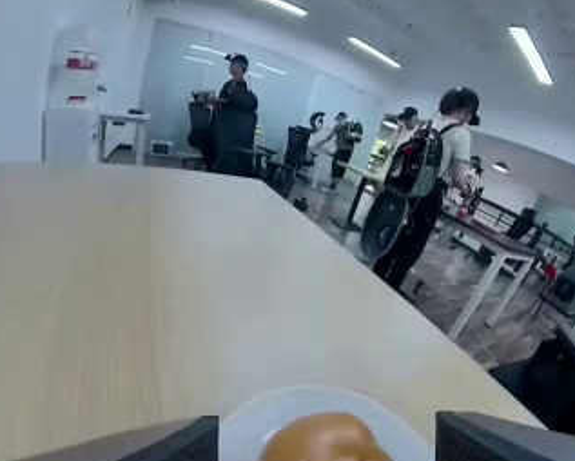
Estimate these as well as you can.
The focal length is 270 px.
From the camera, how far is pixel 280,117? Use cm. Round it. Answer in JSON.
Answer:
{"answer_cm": 504}
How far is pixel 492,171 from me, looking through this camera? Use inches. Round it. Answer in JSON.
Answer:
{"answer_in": 165}
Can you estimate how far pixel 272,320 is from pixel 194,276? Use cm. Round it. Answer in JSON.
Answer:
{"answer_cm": 10}
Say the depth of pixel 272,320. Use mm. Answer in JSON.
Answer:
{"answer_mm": 256}
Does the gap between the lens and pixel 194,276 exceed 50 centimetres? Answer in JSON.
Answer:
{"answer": false}
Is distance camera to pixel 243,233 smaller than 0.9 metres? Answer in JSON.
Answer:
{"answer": true}
